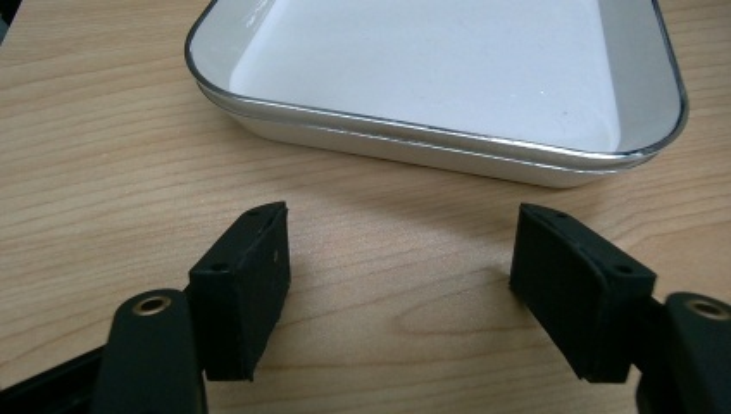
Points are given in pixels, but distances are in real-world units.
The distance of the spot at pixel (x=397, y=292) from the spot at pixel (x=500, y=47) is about 4 in.
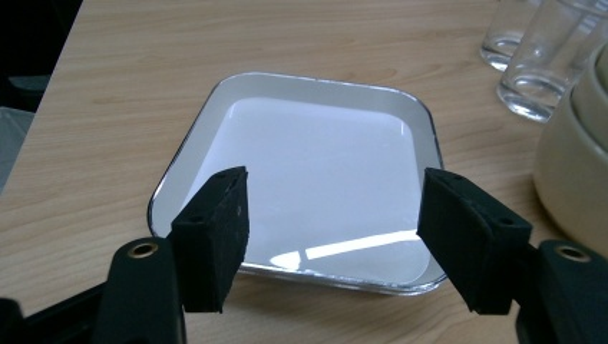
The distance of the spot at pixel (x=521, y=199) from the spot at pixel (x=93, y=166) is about 11 in.
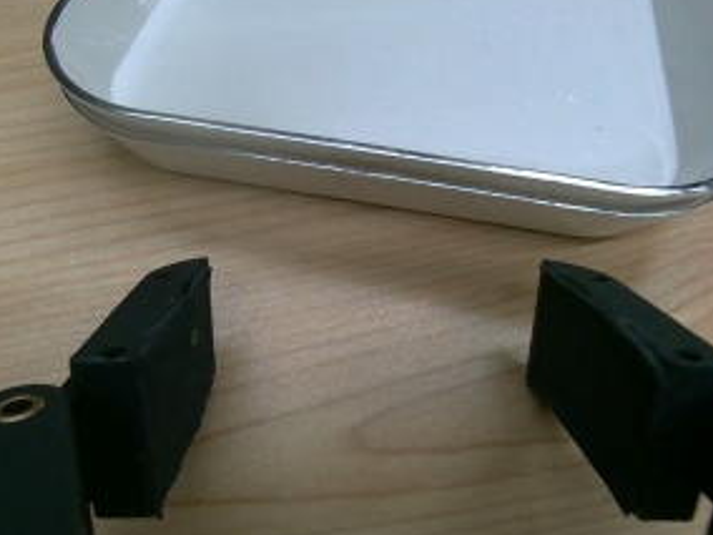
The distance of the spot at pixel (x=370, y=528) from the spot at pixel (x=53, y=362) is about 3 in.
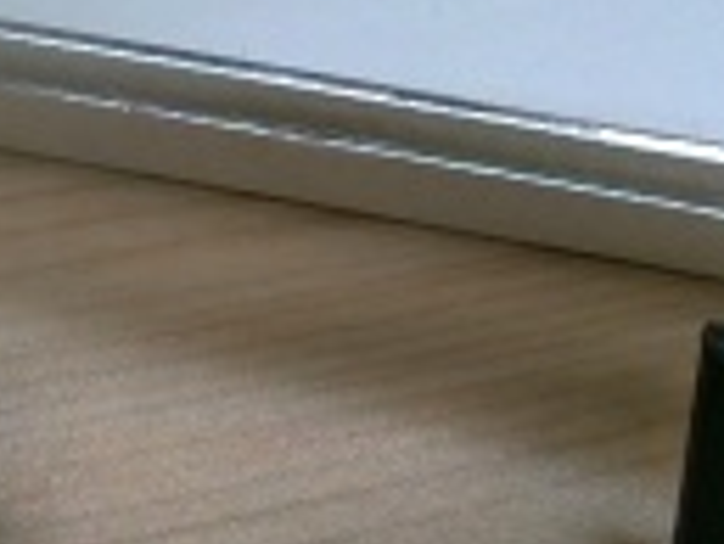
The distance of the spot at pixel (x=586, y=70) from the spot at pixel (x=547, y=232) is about 1 in.
